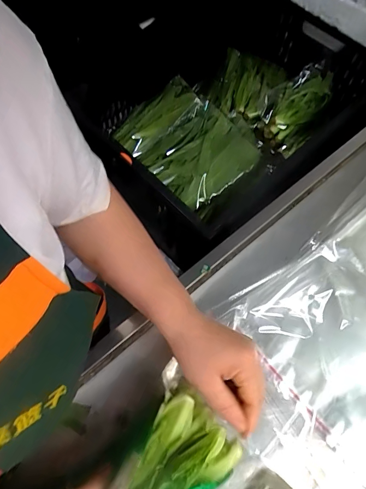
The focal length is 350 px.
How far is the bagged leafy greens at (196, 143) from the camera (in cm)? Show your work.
Opposite edges: (143, 103), (233, 183)
Physical size ≈ 24.5 cm
Size in pixels = √((233 - 143)² + (183 - 103)²) = 120 px
Depth = focal length · physical size / size in pixels = 350 · 24.5 / 120 = 71.5 cm
